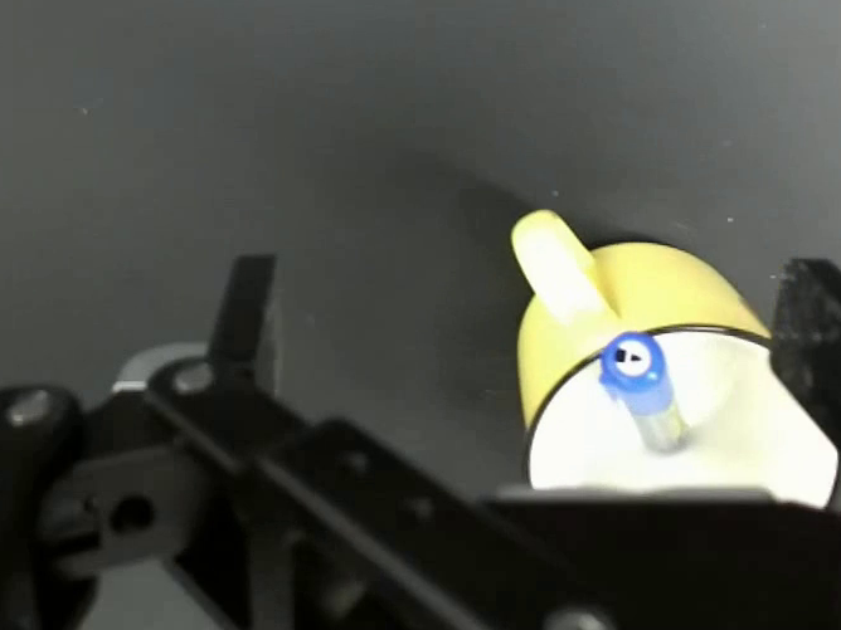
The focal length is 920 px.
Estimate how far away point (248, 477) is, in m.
0.093
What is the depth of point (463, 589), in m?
0.073
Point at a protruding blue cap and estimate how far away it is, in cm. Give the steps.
Pixel: (637, 384)
Edge pixels: (602, 382), (666, 367)
Size in pixels = sqrt((666 - 602)^2 + (382 - 367)^2) = 66 px
Actual size: about 1.7 cm
Distance = focal length * actual size / size in pixels = 920 * 1.7 / 66 = 23.7 cm
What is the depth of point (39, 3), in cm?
34.4
